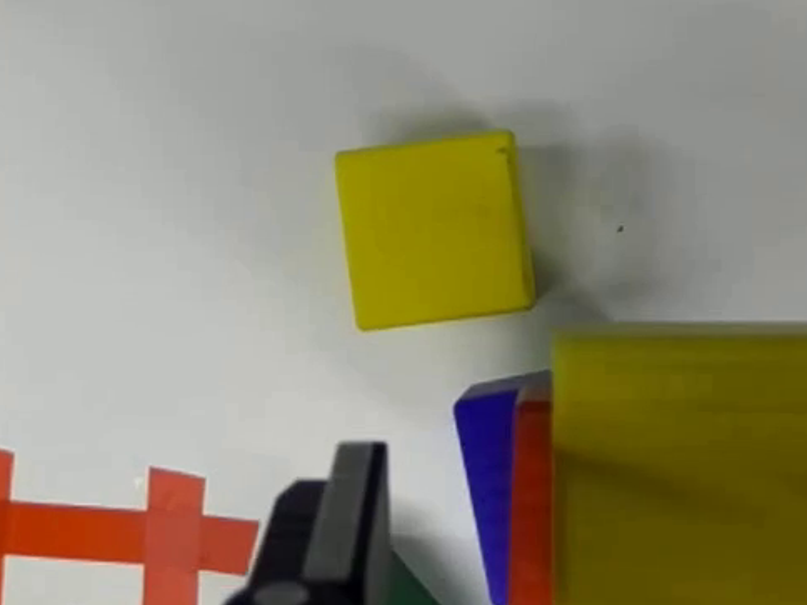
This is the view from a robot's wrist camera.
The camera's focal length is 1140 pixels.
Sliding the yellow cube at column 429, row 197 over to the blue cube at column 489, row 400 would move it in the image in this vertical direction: down.
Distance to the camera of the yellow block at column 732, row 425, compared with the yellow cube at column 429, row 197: closer.
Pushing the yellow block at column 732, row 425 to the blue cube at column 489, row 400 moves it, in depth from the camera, farther
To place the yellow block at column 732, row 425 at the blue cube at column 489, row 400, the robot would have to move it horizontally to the left in the image.
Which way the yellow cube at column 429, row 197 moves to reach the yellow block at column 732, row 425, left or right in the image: right.
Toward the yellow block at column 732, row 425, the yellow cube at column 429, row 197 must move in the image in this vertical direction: down.
